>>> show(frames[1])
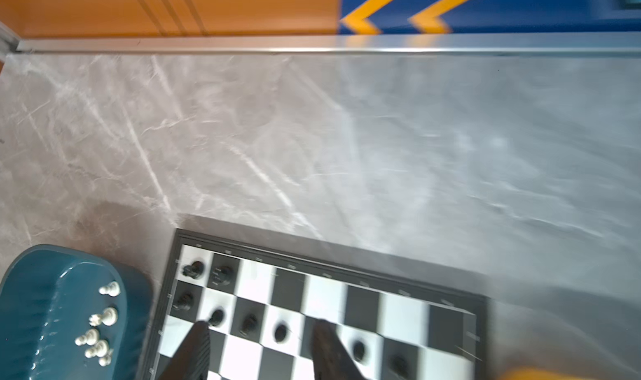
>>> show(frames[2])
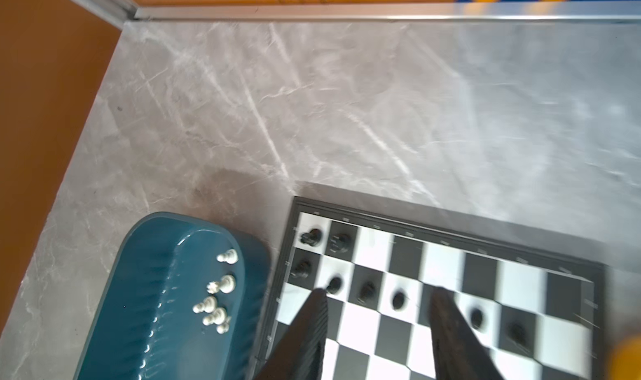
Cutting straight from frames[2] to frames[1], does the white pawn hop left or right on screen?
left

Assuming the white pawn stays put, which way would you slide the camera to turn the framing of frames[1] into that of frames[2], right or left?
left

